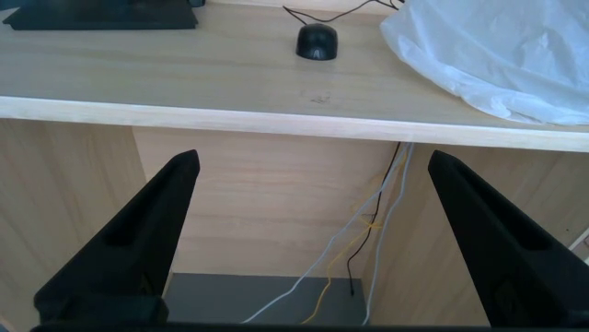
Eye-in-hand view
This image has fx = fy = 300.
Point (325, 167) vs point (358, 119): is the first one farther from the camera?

Yes.

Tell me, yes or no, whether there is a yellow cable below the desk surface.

Yes, a yellow cable hangs there.

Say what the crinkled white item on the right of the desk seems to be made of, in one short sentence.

It seems to be made of thin, translucent plastic.

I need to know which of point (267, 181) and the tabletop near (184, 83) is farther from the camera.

Point (267, 181).

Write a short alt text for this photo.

Robot gripper facing a desk with a mouse and hanging cables

